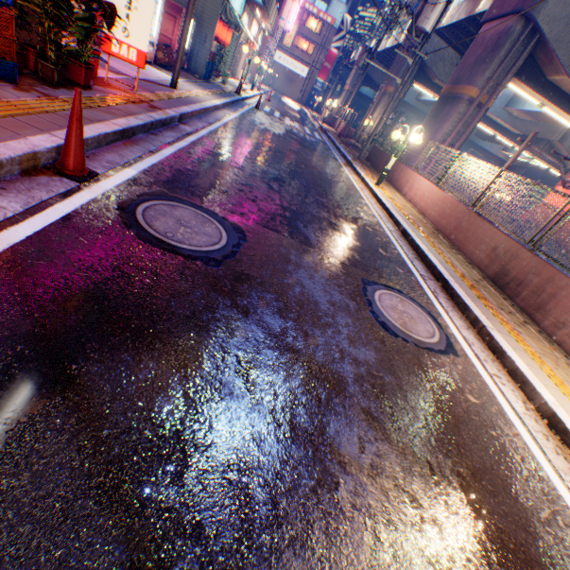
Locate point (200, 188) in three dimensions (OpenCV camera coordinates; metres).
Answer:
(-1.30, -1.48, 4.66)

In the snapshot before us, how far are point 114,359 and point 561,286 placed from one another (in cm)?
755

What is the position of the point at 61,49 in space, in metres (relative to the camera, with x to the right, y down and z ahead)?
(-3.54, -3.73, 4.81)

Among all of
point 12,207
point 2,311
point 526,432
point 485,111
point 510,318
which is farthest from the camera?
point 485,111

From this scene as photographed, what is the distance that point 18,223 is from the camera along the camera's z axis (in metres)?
2.41

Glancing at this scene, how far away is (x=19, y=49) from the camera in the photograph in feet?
13.8

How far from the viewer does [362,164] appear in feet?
55.1

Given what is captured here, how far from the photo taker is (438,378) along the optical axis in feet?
11.1

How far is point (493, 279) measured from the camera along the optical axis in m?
7.35

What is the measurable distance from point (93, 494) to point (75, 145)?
3293mm

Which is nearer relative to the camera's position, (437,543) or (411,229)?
(437,543)

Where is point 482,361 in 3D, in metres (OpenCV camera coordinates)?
(2.74, 1.07, 4.23)

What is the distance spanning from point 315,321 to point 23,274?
2.45 meters

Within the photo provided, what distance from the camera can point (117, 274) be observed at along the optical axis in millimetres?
2459

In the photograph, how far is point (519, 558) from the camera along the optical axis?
205 centimetres

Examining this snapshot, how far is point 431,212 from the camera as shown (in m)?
10.8

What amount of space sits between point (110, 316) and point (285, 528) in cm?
172

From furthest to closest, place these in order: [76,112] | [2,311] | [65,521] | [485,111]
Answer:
[485,111] > [76,112] > [2,311] > [65,521]

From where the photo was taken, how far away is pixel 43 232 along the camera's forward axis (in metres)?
2.46

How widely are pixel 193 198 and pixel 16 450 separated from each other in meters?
3.51

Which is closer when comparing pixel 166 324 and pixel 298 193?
pixel 166 324

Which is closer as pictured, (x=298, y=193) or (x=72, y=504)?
(x=72, y=504)

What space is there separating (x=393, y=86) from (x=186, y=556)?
32.3m
